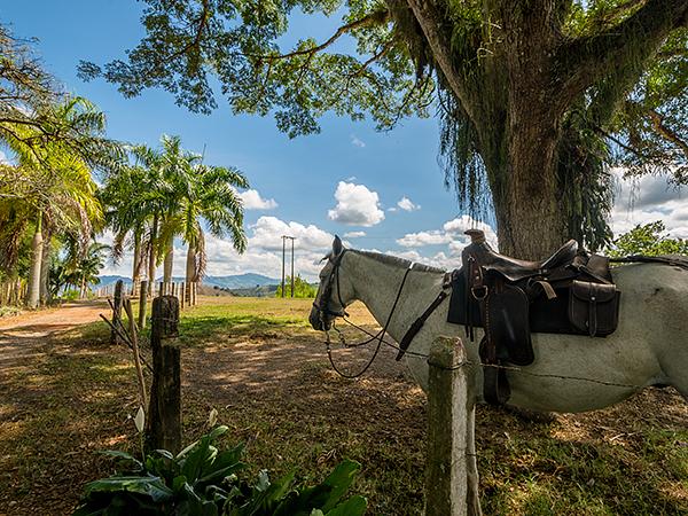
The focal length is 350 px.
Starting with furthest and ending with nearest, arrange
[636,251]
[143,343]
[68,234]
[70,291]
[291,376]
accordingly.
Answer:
[70,291], [68,234], [636,251], [143,343], [291,376]

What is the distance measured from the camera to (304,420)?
3.70 metres

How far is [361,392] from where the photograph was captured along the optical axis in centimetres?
461

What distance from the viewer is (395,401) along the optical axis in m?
4.29

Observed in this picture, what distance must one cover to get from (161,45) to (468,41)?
5416 millimetres

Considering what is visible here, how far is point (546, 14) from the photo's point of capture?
3818 millimetres

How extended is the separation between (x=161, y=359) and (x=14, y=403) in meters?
3.26

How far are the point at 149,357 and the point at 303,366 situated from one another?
106 inches

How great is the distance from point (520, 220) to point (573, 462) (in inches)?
92.8

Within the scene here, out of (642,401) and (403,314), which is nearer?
(403,314)

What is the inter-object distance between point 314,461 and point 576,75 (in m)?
4.46

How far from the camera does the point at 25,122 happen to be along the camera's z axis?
275 inches

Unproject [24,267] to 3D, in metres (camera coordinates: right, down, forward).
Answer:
(-21.91, 0.67, 24.27)

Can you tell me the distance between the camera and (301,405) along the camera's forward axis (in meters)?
4.14

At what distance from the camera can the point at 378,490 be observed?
8.30 feet

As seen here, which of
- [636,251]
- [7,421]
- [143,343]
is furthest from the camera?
[636,251]

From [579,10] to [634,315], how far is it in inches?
253

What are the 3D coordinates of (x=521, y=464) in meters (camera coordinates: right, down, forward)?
(1.43, 1.67, 2.85)

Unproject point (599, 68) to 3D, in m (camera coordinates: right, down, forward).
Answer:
(2.63, -1.96, 3.65)

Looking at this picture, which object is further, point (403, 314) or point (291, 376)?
point (291, 376)

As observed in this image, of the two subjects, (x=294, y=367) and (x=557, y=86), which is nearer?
(x=557, y=86)

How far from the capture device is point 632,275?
7.17ft

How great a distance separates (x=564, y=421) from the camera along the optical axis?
363 cm
